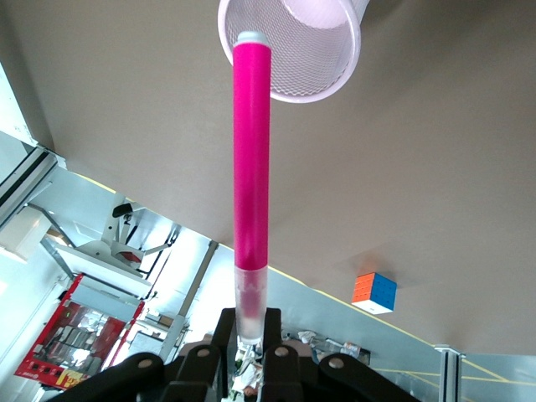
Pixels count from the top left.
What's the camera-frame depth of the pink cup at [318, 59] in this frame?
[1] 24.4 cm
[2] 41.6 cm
[1]
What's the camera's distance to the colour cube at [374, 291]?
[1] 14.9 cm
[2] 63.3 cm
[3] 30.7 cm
[2]
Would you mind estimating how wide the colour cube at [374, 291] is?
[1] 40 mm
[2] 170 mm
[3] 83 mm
[3]
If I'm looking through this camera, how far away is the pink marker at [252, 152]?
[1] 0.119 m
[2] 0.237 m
[1]
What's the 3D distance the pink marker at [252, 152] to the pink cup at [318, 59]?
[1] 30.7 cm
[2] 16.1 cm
[2]
